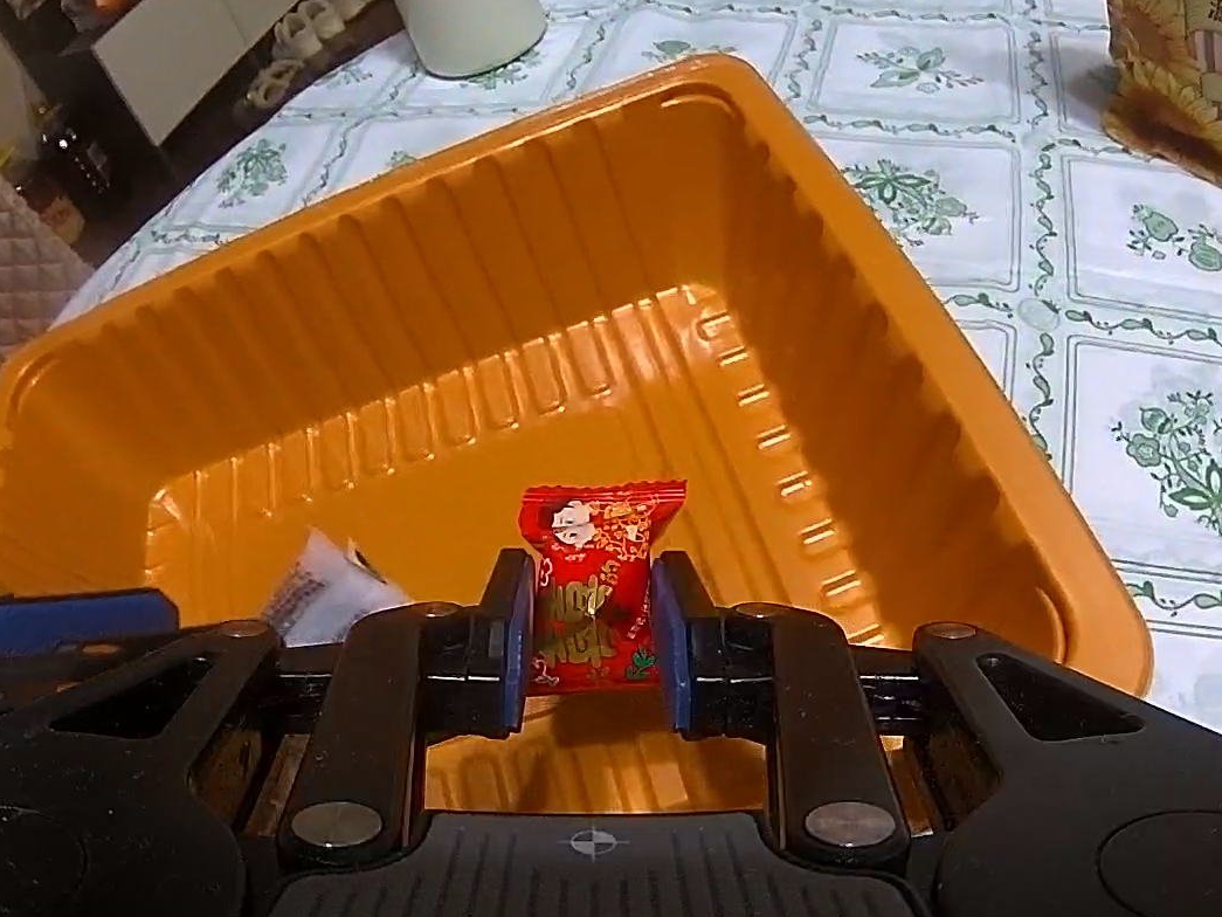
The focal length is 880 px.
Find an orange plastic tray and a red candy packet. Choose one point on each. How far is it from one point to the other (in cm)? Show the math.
Orange plastic tray: pixel (642, 278), depth ≈ 27.8 cm
Red candy packet: pixel (591, 537), depth ≈ 14.6 cm
Offset across the image ≈ 5.8 cm
Depth offset = 27.8 - 14.6 = 13.2 cm
Total distance = √(offset across the image² + depth offset²) = √(5.8² + 13.2²) = 14.4 cm
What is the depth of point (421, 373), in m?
0.283
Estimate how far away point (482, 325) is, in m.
0.278
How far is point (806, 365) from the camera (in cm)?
22.9
